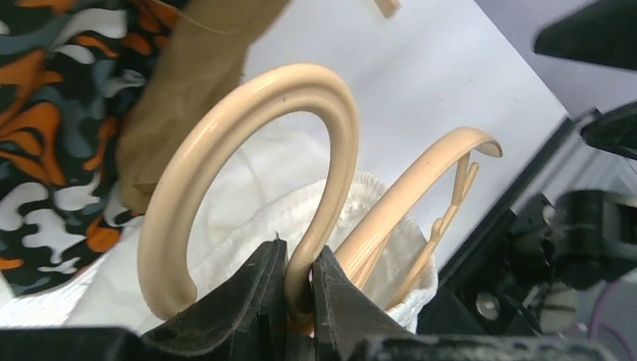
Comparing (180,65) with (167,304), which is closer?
(167,304)

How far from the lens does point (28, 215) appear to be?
0.33 m

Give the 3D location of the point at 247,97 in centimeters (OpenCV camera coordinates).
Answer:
(-1.5, -1.7, 9.1)

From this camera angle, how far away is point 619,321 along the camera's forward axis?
55.5 centimetres

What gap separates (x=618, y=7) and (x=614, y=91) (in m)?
0.48

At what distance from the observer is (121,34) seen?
0.23 metres

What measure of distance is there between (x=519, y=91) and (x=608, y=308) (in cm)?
31.1

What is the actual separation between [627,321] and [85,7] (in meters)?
0.67

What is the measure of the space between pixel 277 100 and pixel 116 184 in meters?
0.29

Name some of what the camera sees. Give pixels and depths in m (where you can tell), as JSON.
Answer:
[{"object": "white shorts", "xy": [284, 219]}, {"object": "hook", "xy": [253, 125], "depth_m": 0.095}]

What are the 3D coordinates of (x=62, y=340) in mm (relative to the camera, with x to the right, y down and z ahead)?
(-20, 12, 33)

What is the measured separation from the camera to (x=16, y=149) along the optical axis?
30.8cm

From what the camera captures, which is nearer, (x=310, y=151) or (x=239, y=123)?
(x=239, y=123)

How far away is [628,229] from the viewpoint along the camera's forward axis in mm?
392

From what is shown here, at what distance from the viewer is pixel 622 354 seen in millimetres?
538

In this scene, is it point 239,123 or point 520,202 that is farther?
point 520,202

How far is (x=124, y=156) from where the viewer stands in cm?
32.0

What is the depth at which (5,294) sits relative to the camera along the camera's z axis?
32.8 centimetres
